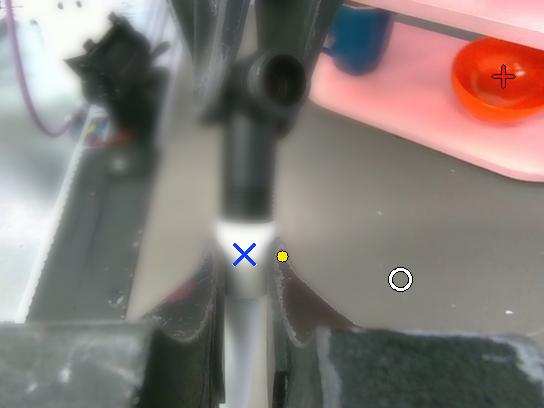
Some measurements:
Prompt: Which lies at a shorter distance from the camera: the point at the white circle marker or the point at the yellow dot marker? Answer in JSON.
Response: {"result": "point at the yellow dot marker"}

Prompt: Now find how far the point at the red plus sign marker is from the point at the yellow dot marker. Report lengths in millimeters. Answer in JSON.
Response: {"result_mm": 446}

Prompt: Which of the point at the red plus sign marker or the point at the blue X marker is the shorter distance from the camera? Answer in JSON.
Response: {"result": "point at the blue X marker"}

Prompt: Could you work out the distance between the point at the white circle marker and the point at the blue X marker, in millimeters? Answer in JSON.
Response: {"result_mm": 316}

